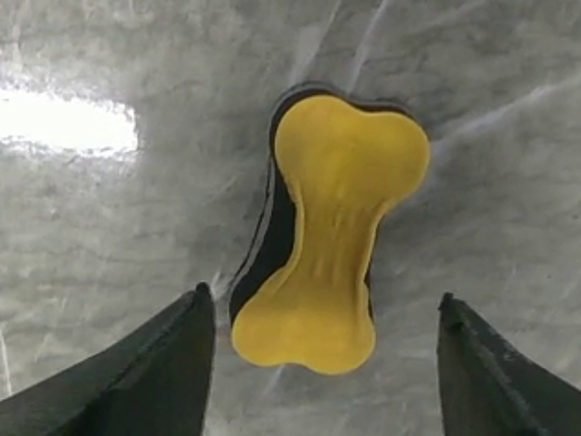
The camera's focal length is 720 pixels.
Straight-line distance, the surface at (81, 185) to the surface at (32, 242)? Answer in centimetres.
2.1cm
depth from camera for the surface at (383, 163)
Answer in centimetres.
16.7cm
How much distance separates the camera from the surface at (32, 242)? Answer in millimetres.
190mm
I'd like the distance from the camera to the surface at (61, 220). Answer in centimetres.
18.9cm
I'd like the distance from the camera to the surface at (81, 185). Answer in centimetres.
18.5cm
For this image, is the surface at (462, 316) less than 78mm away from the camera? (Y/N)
N
